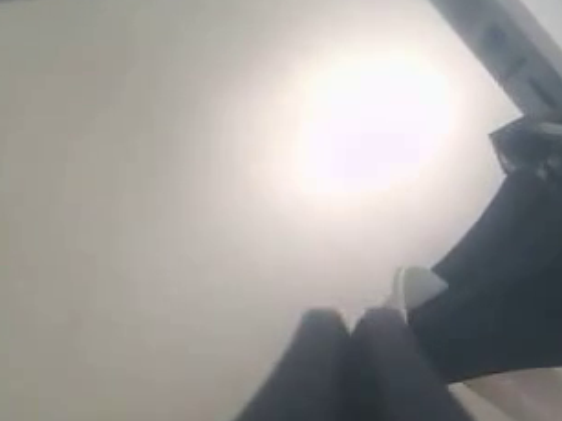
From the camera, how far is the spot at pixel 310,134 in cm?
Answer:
50.4
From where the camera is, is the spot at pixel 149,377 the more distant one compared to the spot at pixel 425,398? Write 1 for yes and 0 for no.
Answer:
1
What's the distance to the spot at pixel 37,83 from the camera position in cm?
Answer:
36.5
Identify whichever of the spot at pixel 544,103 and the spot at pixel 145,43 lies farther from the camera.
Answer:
spot at pixel 544,103
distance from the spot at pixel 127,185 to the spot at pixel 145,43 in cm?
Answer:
10.2
